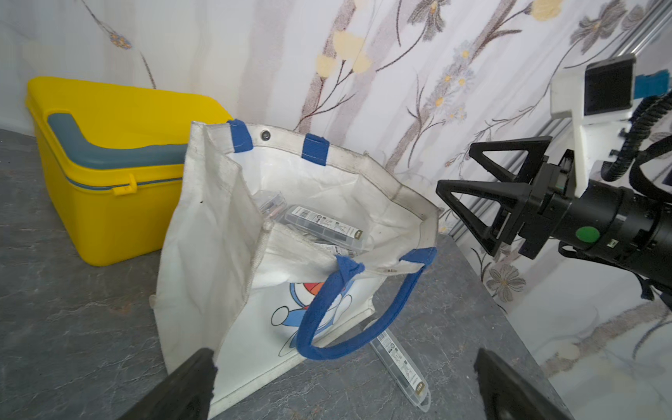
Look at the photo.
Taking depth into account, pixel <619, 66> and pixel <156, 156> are 40 cm apart.
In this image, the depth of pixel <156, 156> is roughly 28 cm.
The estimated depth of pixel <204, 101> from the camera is 41 cm.
